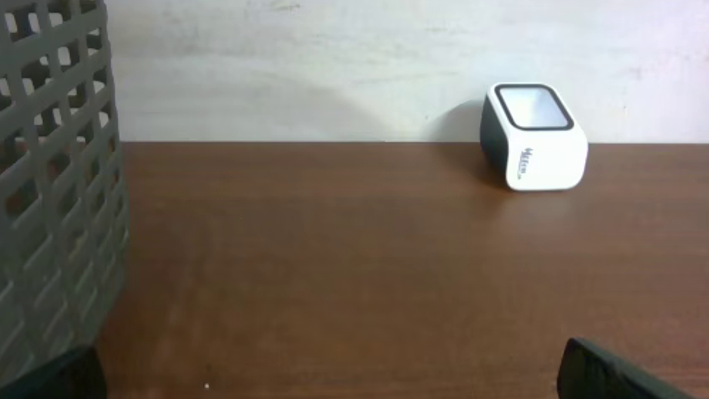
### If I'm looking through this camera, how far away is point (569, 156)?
around 50.9 centimeters

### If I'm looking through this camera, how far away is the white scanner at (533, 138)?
around 50.2 centimeters

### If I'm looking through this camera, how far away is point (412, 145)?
around 62.6 centimeters

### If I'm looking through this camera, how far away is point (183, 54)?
around 56.4 centimeters

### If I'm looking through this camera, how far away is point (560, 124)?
around 52.1 centimeters

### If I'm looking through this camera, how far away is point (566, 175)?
around 51.9 centimeters

